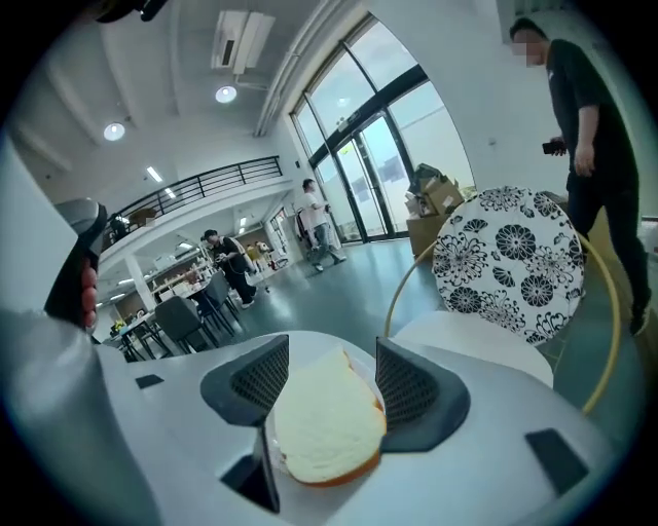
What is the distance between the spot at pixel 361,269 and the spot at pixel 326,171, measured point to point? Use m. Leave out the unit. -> 2.98
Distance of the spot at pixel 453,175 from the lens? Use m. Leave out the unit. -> 1.77
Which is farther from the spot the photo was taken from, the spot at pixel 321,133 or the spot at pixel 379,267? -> spot at pixel 321,133
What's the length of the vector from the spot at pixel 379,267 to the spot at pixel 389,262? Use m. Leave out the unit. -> 0.18
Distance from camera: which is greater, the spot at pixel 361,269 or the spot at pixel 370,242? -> spot at pixel 370,242
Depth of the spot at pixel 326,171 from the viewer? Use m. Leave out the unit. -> 3.84
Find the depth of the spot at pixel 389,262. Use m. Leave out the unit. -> 2.29
